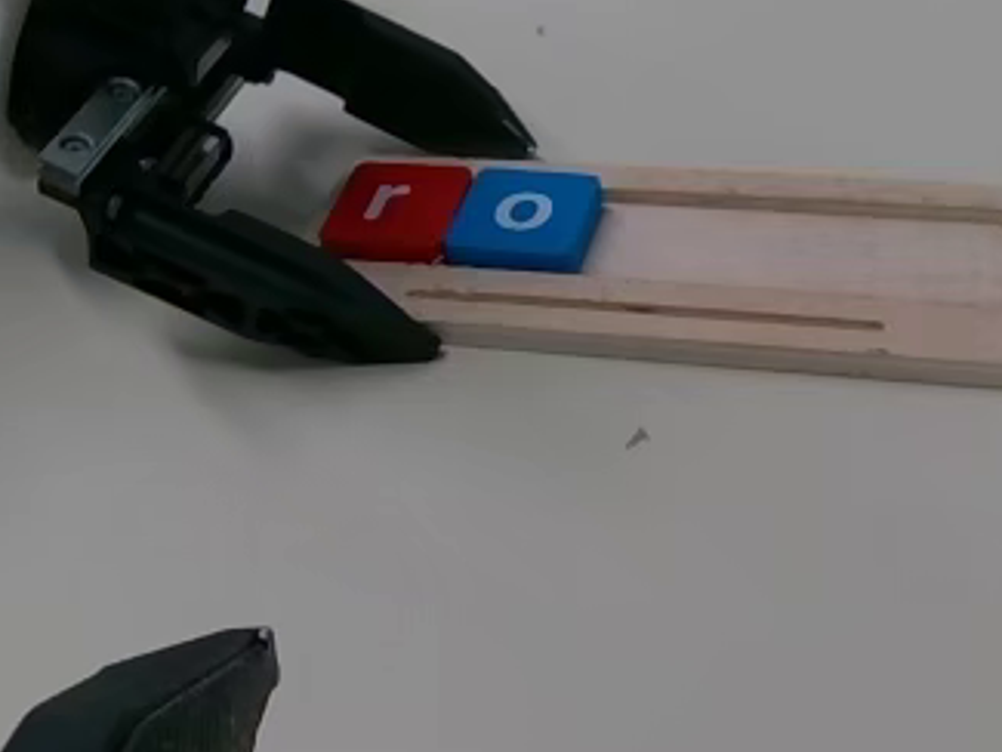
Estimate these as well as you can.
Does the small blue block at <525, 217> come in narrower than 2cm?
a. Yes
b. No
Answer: b.
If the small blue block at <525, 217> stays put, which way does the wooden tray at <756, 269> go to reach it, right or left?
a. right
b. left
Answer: b.
